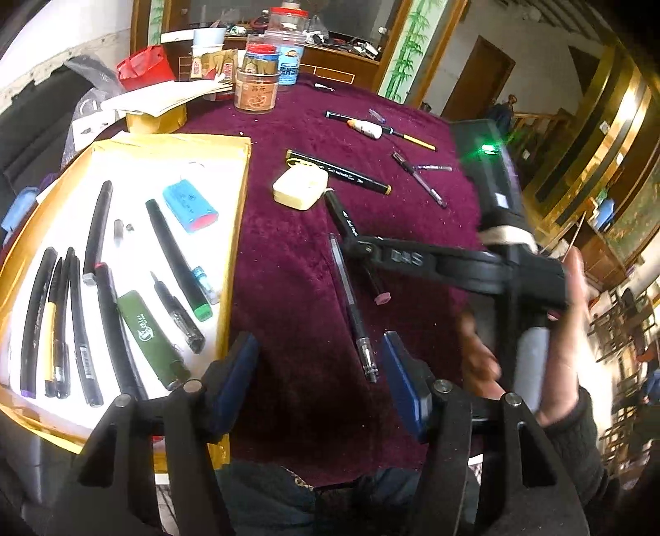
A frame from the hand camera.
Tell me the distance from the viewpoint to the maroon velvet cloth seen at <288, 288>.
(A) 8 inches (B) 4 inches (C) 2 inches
A
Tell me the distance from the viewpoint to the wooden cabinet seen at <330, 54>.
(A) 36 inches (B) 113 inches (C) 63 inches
A
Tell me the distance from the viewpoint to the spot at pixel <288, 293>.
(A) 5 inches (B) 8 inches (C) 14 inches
B
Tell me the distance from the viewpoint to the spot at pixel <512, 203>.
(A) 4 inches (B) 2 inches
A
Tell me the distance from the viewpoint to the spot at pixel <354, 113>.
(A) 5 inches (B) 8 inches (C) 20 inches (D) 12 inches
C
